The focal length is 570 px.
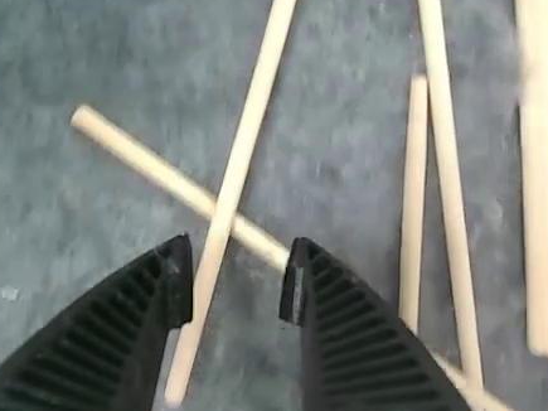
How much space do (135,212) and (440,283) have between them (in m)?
0.099

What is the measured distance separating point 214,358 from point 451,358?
0.257 feet

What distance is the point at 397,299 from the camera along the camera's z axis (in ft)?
0.626

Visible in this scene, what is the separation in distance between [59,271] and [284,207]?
6.9 centimetres

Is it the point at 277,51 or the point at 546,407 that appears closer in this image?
the point at 277,51

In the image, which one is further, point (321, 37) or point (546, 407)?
point (546, 407)

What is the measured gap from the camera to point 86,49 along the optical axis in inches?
6.10

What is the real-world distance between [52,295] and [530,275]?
150 millimetres

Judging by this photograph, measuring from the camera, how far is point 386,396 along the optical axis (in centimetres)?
9.1

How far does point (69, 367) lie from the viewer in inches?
3.63

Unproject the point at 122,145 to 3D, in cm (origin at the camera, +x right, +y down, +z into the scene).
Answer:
(-4.4, -1.7, 16.2)

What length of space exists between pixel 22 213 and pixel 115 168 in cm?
3.0

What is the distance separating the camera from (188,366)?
179 mm

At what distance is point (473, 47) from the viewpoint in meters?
0.178

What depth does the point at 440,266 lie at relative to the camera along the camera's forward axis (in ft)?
0.626

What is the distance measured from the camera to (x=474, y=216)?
0.190m

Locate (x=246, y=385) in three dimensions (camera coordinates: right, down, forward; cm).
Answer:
(-0.9, 5.6, 18.4)

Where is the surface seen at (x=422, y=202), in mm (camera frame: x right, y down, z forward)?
(46, -1, 185)

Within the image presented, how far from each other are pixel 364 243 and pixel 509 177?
5.1cm

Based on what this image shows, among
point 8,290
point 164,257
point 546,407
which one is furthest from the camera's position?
point 546,407

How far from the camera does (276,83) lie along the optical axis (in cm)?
16.8

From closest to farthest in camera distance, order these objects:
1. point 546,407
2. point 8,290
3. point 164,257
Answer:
point 164,257
point 8,290
point 546,407

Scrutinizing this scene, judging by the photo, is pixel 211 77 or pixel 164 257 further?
pixel 211 77
